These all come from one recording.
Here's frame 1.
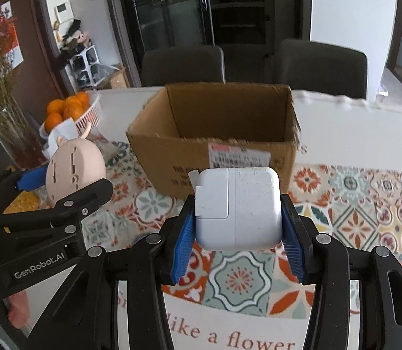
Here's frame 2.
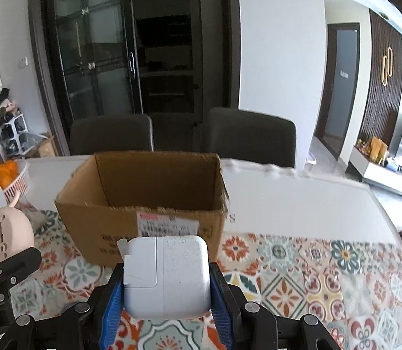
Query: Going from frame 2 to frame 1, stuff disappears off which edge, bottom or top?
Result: Top.
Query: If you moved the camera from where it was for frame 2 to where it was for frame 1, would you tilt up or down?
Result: Down.
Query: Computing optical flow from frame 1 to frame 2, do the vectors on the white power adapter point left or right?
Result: Left.
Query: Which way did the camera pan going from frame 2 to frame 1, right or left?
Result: Left.
